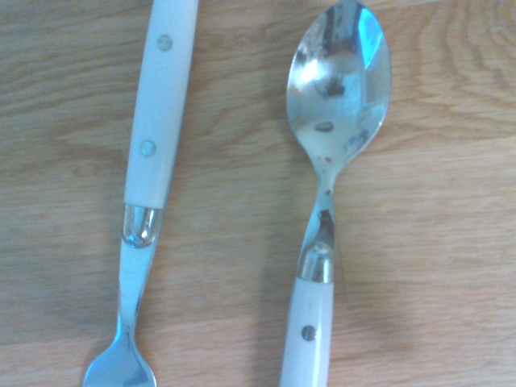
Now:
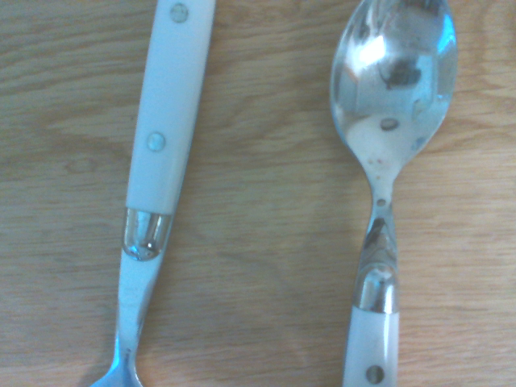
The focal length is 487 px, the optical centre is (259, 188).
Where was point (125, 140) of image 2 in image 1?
[122, 148]
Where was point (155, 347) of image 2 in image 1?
[151, 322]
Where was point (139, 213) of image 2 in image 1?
[135, 208]
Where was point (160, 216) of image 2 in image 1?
[153, 210]
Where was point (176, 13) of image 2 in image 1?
[162, 43]
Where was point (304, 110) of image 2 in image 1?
[272, 119]
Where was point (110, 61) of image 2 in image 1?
[109, 83]
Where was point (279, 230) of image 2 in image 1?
[253, 220]
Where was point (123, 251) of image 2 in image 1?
[122, 241]
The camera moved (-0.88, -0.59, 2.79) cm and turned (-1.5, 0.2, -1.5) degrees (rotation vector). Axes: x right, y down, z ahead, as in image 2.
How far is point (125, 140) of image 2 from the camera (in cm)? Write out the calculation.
Match in image 1: (122, 148)
Lens distortion: small
Corrected for the turn = (122, 148) rotated by (1.5, -0.2, 1.5) degrees = (121, 131)
Shift in y = 131 - 140 = -9 px, too small to triangulate
Estimated depth ≈ 14.8 cm
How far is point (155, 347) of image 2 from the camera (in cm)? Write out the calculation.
Match in image 1: (151, 322)
Lens distortion: small
Corrected for the turn = (151, 322) rotated by (1.5, -0.2, 1.5) degrees = (147, 306)
Shift in y = 306 - 347 = -41 px
Pixels from centre = 306 - 188 = 118 px
Depth = (focal length × move down - pixels from centre × move ahead) / shift = (487 × (-0.59) - 118 × 2.79) / (-41) = (-287.33 - 329.22) / (-41) = -616.55 / (-41) = 15.0 cm
